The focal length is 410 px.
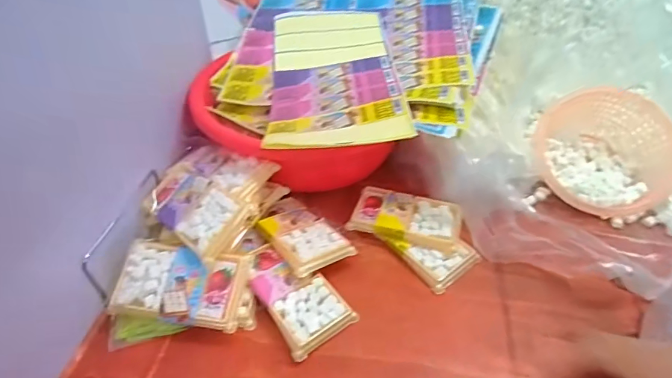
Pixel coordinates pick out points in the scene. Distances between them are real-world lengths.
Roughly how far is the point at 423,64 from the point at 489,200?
214 millimetres

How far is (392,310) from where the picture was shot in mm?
452

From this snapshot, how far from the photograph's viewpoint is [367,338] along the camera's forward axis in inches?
16.91

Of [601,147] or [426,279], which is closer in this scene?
[426,279]

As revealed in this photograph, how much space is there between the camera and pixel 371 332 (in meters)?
0.43

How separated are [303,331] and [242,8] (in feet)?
1.83

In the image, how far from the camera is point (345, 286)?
469 mm

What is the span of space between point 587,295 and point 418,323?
0.19 meters

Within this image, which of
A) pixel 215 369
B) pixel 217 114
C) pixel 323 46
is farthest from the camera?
pixel 323 46

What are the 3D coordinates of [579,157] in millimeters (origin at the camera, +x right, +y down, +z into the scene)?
(338, -44, 566)

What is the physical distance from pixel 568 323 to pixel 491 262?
100 millimetres

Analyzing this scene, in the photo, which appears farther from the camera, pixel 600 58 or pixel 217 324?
pixel 600 58

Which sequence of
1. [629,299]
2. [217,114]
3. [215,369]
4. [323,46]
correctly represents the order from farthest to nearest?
[323,46], [217,114], [629,299], [215,369]

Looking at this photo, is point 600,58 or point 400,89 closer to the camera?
point 400,89

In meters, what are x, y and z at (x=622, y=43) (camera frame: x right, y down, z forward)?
(0.458, -0.233, 0.648)

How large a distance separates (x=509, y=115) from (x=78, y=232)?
0.66 metres

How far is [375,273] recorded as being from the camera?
0.48 metres

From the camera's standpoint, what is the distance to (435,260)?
481 millimetres

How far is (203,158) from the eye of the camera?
52.5 cm

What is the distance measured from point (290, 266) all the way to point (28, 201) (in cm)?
40.1

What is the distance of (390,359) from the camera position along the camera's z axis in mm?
413

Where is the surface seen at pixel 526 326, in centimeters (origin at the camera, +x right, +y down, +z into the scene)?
(20.0, 14.4, 43.0)

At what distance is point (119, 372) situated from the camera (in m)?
0.40
